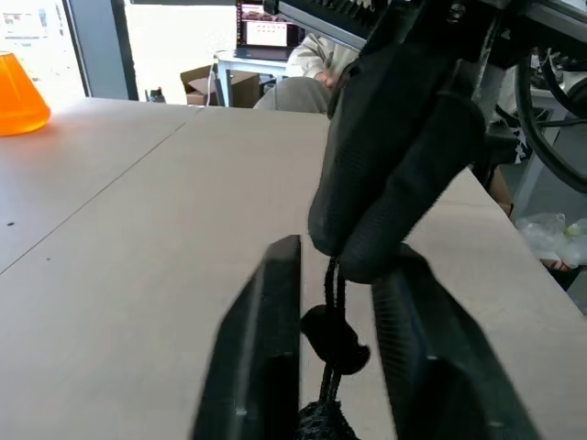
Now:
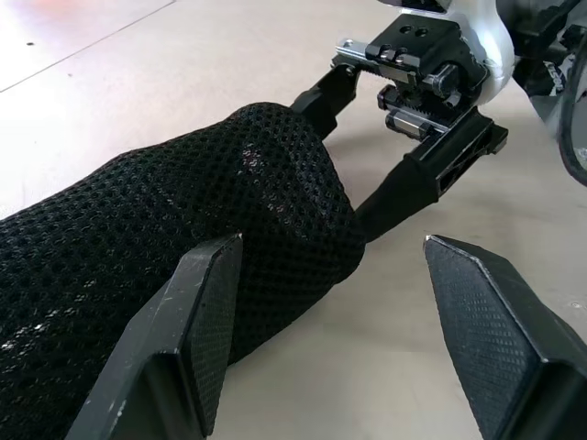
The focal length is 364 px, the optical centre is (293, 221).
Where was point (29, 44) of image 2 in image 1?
[10, 224]
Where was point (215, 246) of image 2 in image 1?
on the gripper
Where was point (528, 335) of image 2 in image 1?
on the gripper
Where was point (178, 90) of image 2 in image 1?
[162, 264]
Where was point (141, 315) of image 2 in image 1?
on the gripper
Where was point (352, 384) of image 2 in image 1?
out of view
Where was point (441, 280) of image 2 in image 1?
on the gripper
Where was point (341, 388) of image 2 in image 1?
out of view
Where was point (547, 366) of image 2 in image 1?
on the gripper
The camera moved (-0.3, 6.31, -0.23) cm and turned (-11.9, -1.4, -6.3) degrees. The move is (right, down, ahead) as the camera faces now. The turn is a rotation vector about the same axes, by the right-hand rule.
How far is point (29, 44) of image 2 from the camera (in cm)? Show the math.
Same point in image 1: (10, 224)
Lens distortion: small
Without the rotation = (10, 224) rotated by (11.9, 1.4, 6.3) degrees = (22, 117)
Parallax in y = 117 − 44 = 73 px
Pixels from centre = 117 − 221 = -104 px
Depth = (focal length × move down − pixels from centre × move ahead) / parallax = (364 × 6.31 − (-104) × (-0.23)) / 73 = (2296.84 − 23.92) / 73 = 2272.92 / 73 = 31.1 cm
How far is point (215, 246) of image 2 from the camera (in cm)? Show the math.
Same point in image 1: it moves with the camera, so can't triangulate
Depth ≈ 9.4 cm
